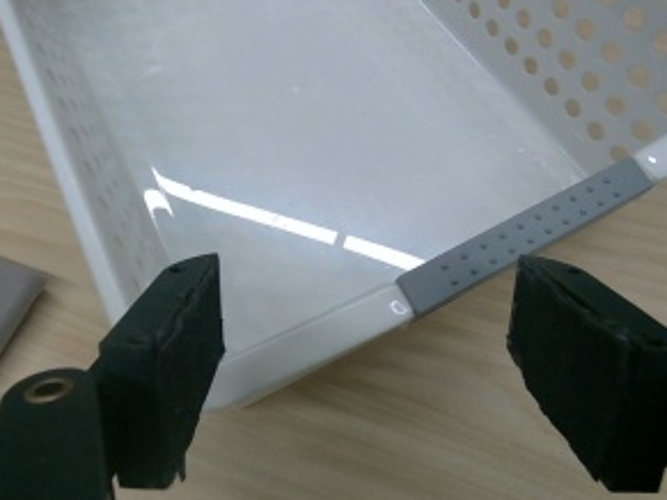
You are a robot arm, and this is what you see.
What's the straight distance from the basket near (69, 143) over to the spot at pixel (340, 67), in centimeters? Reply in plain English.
Straight line: 16.3 cm.
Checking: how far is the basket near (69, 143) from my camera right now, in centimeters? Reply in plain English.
Approximately 14.6 cm.
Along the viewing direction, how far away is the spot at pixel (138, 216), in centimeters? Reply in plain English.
Roughly 21.9 cm.
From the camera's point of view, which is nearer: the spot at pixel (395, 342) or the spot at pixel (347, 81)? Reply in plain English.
The spot at pixel (395, 342), it seems.
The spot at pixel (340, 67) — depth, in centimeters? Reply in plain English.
The camera is 26.9 cm from the spot at pixel (340, 67).
